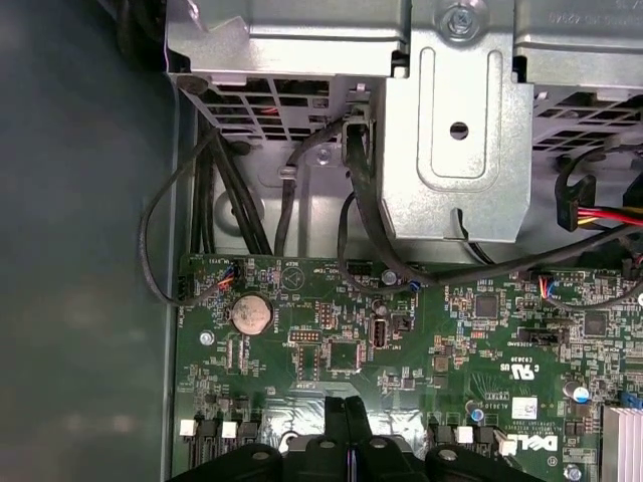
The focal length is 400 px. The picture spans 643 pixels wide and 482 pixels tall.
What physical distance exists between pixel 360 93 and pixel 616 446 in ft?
0.70

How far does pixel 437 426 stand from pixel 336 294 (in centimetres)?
8.6

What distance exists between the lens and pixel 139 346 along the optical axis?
17.3cm

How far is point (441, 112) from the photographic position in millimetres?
128

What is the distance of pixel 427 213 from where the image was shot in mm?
127

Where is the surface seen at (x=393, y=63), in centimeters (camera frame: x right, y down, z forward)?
(2.4, -6.1, 13.3)

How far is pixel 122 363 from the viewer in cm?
15.8

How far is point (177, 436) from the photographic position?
206 mm

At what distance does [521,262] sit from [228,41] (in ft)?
0.55

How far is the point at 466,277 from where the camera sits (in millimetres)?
200

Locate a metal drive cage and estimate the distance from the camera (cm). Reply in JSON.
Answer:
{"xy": [457, 151], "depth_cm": 12.7}

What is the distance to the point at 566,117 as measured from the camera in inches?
6.37

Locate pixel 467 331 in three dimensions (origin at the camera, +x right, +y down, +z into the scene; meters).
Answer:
(0.077, 0.045, 0.209)

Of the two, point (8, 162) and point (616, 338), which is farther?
point (616, 338)

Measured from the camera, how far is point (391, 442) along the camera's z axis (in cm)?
10.8

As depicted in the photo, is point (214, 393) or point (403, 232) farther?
point (214, 393)

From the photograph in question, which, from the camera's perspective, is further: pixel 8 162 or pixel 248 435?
pixel 248 435

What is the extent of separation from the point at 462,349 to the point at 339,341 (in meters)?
0.07
